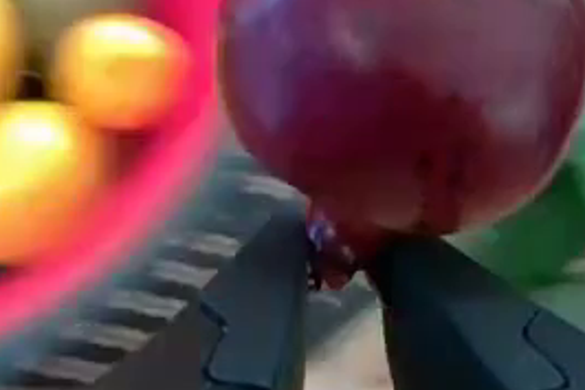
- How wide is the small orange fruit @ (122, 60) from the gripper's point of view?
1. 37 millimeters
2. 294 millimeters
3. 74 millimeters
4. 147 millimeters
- 1.
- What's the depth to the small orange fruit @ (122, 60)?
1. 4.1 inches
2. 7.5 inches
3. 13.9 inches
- 2.
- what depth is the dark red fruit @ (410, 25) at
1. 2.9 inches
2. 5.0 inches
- 1.
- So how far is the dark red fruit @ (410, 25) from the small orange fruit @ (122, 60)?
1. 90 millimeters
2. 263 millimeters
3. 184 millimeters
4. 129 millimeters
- 4.
